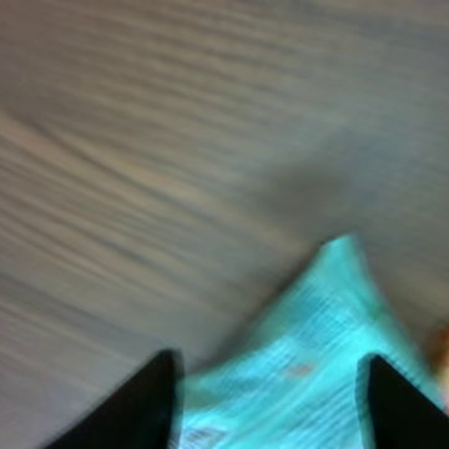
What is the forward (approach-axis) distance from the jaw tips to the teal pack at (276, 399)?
Approx. 5.8 cm.
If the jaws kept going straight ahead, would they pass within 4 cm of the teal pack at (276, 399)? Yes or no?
No.
